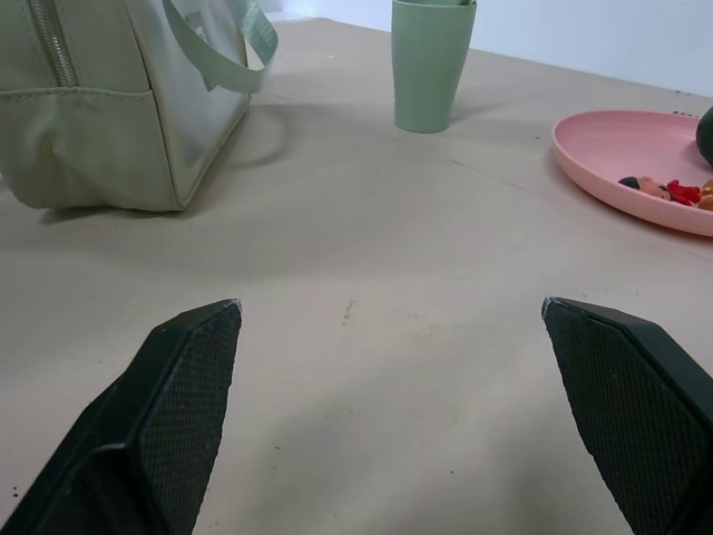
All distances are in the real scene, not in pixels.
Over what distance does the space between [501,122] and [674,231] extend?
19.6 cm

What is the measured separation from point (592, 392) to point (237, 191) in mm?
262

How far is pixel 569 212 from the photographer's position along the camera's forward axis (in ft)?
0.93

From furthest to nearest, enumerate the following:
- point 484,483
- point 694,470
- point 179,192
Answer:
1. point 179,192
2. point 484,483
3. point 694,470

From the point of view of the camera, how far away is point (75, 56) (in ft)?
0.72

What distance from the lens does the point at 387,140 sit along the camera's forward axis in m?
0.38

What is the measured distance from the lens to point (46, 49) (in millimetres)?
216

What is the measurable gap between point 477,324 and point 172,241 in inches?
6.83

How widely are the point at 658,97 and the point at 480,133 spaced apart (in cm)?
26.2

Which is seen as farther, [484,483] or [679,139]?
[679,139]

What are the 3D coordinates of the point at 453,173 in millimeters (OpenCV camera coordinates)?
(78, -71, 330)

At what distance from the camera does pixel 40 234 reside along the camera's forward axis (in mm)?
257

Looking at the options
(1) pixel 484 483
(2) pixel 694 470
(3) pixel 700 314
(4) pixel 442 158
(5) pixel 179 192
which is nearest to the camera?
(2) pixel 694 470

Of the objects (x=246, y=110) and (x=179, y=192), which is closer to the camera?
(x=179, y=192)

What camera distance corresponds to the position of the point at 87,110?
23.3cm

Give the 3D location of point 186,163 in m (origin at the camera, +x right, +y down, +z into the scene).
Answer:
(-0.099, -0.064, 0.266)

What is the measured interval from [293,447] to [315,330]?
59 mm

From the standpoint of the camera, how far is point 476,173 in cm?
33.0

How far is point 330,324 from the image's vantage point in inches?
7.97

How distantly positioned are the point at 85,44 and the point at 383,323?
20.1 cm

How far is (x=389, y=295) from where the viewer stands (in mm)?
219

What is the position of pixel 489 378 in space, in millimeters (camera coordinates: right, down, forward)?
(56, 44, 176)

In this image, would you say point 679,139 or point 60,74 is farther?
point 679,139
